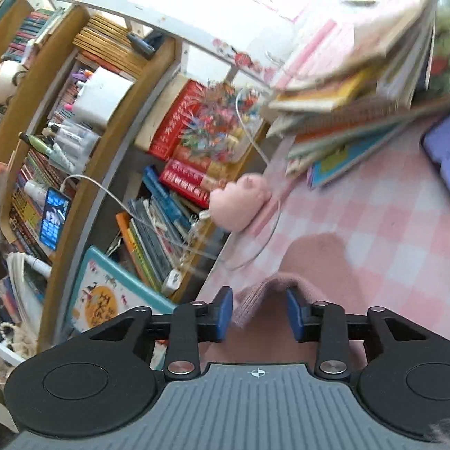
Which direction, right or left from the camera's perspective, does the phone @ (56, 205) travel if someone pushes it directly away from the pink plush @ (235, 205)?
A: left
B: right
A: left
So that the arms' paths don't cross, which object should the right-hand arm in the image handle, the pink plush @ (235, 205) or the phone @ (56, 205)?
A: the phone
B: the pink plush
B: the pink plush
